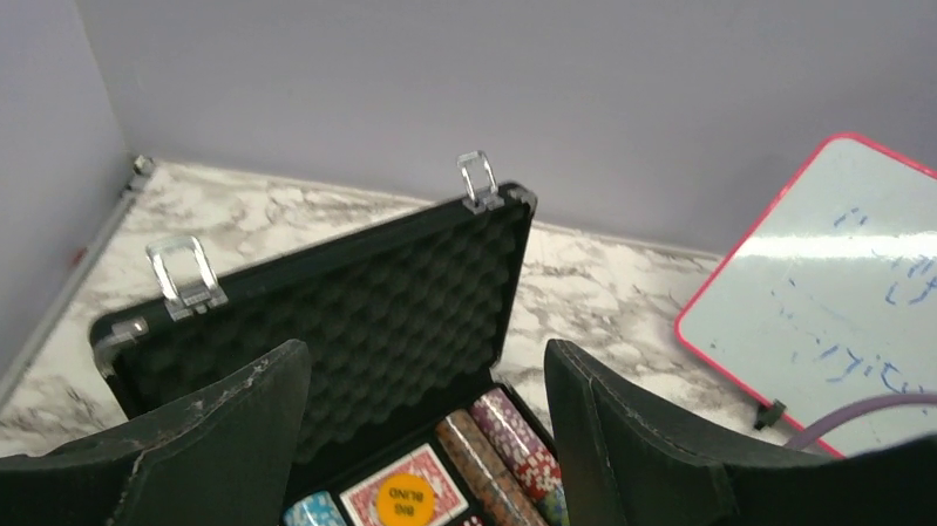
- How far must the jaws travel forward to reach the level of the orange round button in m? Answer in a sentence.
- The remaining forward travel before the fingers are even with the orange round button is 0.056 metres.
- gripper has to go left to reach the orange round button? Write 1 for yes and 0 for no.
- 1
